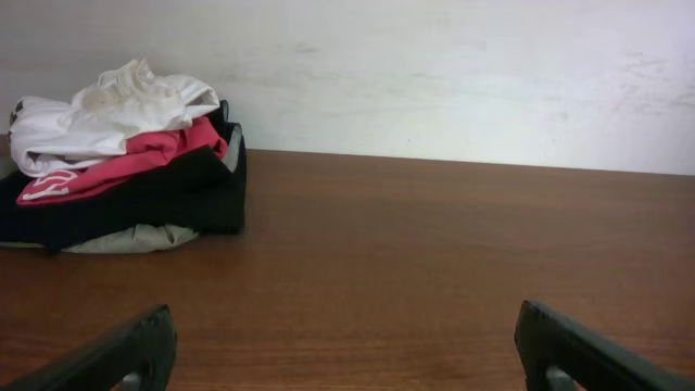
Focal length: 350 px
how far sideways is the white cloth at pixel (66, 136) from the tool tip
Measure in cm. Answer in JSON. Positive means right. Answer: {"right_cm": -31}
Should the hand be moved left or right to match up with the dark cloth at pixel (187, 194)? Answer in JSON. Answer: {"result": "left"}
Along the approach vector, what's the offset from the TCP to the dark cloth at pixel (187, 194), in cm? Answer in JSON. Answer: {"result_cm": 28}
